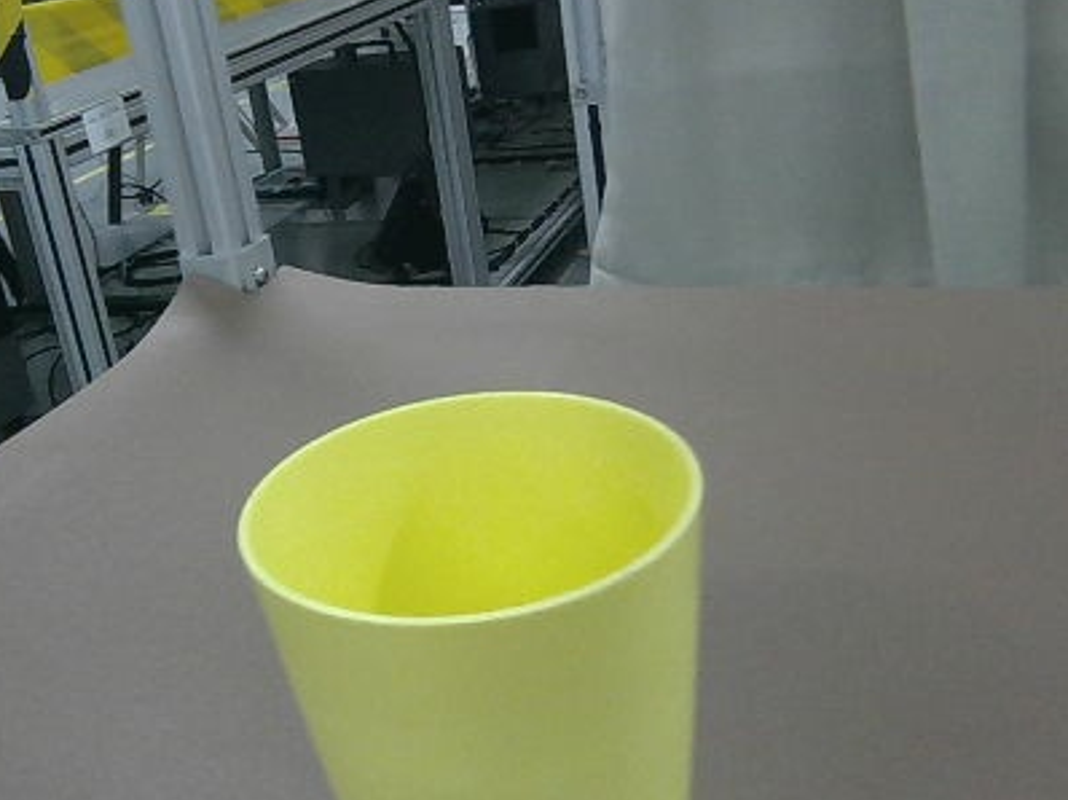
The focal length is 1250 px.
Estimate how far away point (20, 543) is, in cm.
43.0
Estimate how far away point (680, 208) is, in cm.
110.0
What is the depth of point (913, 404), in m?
0.411
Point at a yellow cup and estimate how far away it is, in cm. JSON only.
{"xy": [473, 562], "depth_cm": 25.7}
